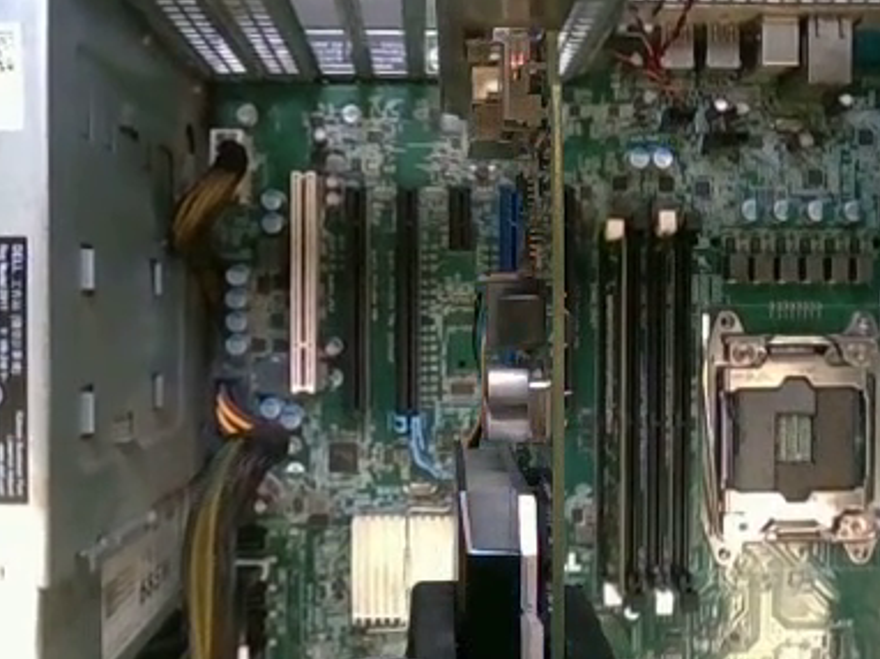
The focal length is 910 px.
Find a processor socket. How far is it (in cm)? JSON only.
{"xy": [795, 427], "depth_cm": 36.6}
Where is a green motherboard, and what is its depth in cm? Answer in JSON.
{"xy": [791, 173], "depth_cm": 36.5}
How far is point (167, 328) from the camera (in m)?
0.317
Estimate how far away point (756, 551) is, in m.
0.367
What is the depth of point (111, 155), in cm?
26.2
